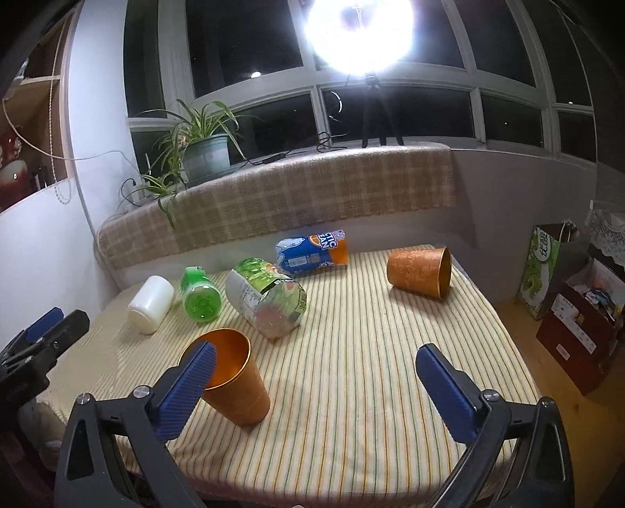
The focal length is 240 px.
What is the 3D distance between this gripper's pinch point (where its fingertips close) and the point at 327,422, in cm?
13.6

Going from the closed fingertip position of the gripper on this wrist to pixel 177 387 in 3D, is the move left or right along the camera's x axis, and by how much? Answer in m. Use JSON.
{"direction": "left", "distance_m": 0.050}

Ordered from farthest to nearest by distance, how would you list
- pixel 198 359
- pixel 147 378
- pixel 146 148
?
pixel 146 148 > pixel 147 378 > pixel 198 359

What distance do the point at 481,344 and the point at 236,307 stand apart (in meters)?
0.322

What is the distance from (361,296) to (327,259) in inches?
3.77

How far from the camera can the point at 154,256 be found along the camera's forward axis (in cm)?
53.0

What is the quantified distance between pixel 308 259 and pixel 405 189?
0.242 meters

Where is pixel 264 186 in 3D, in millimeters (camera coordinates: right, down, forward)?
(-99, -158, 454)

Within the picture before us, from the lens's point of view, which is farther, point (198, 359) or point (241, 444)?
point (241, 444)

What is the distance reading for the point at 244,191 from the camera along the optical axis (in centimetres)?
45.8

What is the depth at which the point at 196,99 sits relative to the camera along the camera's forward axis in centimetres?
85.5

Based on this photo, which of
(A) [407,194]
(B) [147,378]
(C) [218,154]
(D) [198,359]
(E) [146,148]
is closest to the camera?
(D) [198,359]

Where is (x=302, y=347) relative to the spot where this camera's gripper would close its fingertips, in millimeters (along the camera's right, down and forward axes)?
(-15, 67, 162)

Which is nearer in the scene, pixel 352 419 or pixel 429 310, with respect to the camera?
pixel 352 419

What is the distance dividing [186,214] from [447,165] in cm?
57.7

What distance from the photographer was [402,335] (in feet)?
0.901

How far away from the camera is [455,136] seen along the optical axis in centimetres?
95.5

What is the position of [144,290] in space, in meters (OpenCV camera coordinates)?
(-0.317, 0.045, 0.368)

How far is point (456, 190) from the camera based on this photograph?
1.425 feet

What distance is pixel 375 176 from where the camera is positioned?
435 mm

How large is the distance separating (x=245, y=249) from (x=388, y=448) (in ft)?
1.520

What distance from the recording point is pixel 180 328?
35.5 centimetres

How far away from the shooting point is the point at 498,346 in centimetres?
21.0

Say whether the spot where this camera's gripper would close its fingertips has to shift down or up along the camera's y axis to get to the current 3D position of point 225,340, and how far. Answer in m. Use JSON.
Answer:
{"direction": "down", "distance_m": 0.036}

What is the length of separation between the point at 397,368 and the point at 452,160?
421 millimetres

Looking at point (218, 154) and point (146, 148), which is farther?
point (146, 148)

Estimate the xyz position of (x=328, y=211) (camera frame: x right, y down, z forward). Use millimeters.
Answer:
(29, -109, 472)
